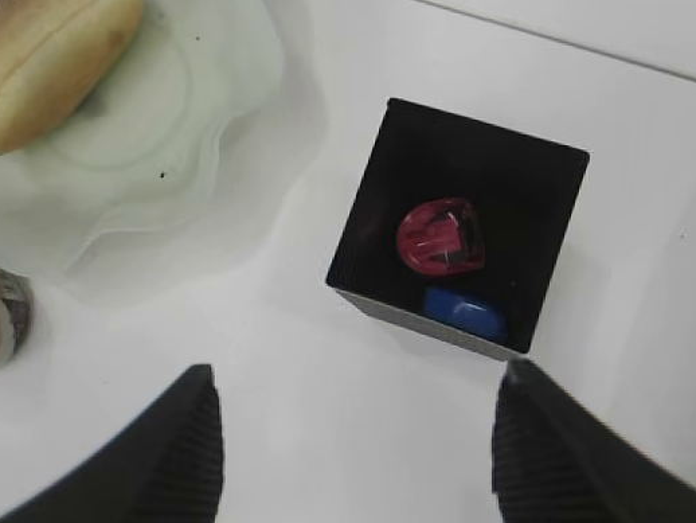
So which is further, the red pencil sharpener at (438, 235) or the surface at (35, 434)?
the surface at (35, 434)
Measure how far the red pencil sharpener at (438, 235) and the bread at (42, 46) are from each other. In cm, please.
21.5 cm
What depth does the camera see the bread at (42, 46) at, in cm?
32.6 cm
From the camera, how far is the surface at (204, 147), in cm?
31.7 cm
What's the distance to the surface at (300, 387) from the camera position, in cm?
33.6 cm
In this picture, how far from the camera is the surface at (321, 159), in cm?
35.3 cm
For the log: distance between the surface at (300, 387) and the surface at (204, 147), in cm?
12.8 cm
